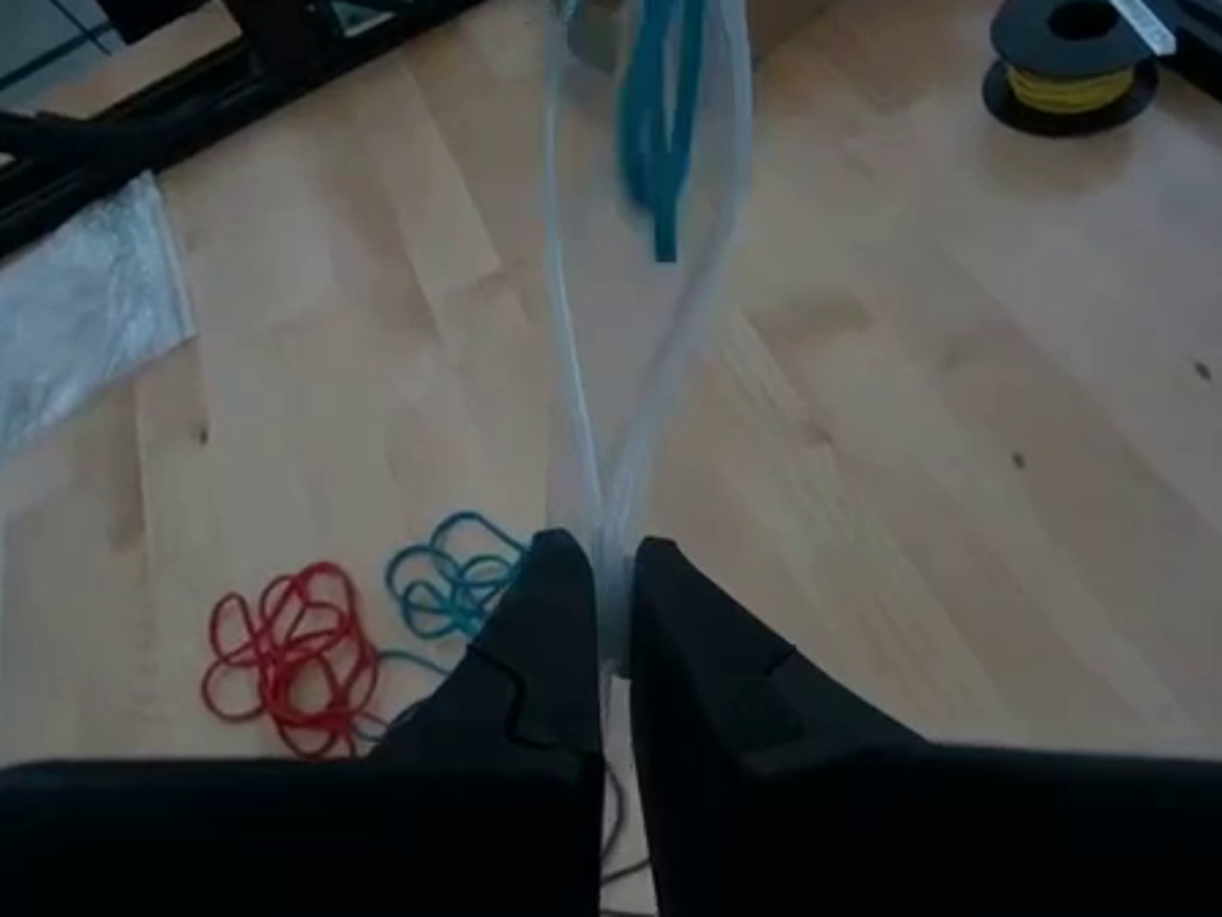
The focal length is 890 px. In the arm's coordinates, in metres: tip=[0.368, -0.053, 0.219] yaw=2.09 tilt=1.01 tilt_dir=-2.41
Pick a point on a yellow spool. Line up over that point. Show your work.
Yellow spool: pixel (1070, 50)
Spot straight below the gripper: (762, 870)
Error right in the image ~ 0.178 m
Error up in the image ~ 0.292 m
Image right, in the arm's axes = (cos(yaw), sin(yaw)) = (cos(2.09), sin(2.09)) = (-0.496, 0.868)
Image up, in the arm's axes = (-sin(yaw), cos(yaw)) = (-0.868, -0.496)
Move = error right * image right + error up * image up = 0.178 * (-0.496, 0.868) + 0.292 * (-0.868, -0.496) = (-0.342, 0.010) m
Target = tip + move = (0.368, -0.053) + (-0.342, 0.010) = (0.026, -0.043) m
Length of the move = sqrt((-0.342)**2 + 0.010**2) = 0.342 m
Already lined up (within 0.02 m)? 0.342 >= 0.02, so no
